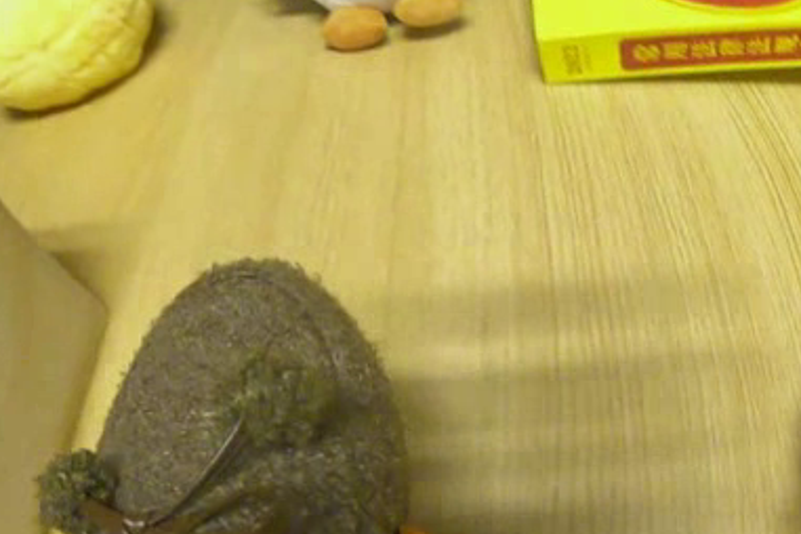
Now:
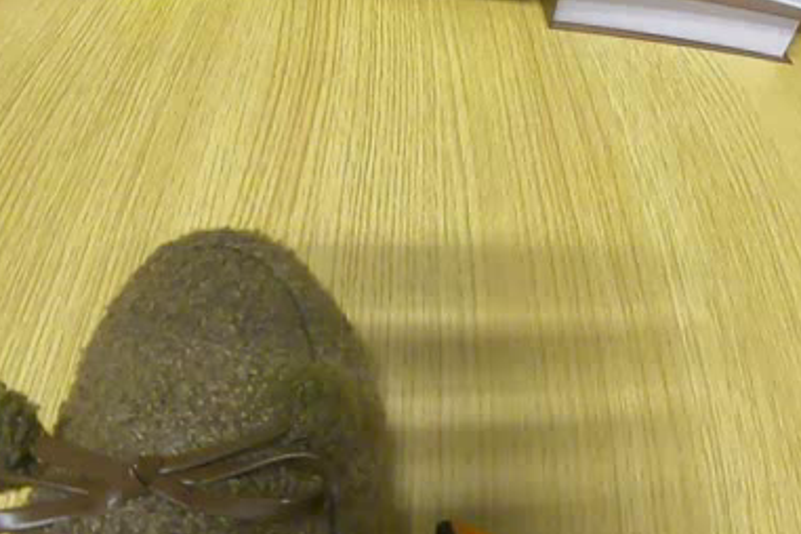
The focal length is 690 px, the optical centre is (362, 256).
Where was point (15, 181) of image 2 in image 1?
[608, 299]
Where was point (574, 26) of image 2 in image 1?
out of view
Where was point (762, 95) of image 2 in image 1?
out of view
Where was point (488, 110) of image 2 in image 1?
out of view
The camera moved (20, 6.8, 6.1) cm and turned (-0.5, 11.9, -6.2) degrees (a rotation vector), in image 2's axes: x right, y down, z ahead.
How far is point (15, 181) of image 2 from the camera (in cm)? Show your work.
Same point in image 1: (608, 299)
Lens distortion: too large to triangulate
Depth ≈ 27.6 cm
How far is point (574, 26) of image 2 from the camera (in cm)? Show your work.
Same point in image 1: out of view, so can't triangulate
Depth ≈ 34.2 cm
